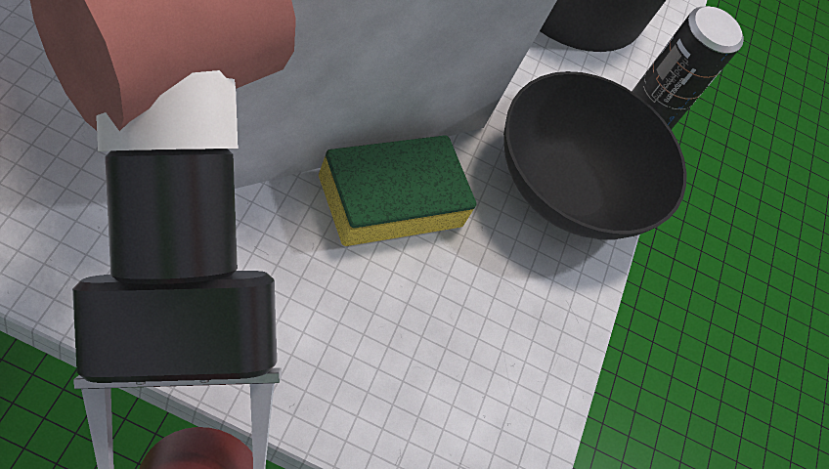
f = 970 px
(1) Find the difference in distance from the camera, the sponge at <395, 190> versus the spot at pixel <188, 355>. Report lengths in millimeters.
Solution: 262mm
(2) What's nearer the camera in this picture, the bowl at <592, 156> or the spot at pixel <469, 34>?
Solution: the spot at pixel <469, 34>
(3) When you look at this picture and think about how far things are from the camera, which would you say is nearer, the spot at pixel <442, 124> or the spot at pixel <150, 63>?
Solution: the spot at pixel <150, 63>
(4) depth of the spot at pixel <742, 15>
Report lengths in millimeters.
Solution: 2457mm
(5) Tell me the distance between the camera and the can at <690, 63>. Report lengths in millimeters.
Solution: 846mm
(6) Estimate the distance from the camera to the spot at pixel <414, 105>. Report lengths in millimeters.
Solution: 788mm
